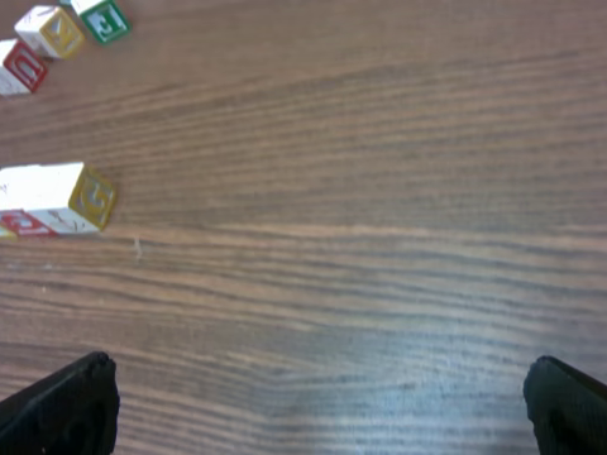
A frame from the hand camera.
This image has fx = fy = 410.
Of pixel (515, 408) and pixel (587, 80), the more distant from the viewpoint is pixel (587, 80).
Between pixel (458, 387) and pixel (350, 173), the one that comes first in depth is pixel (458, 387).
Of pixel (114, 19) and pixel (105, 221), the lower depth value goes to pixel (105, 221).
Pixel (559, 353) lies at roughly 15.3 cm from the camera.
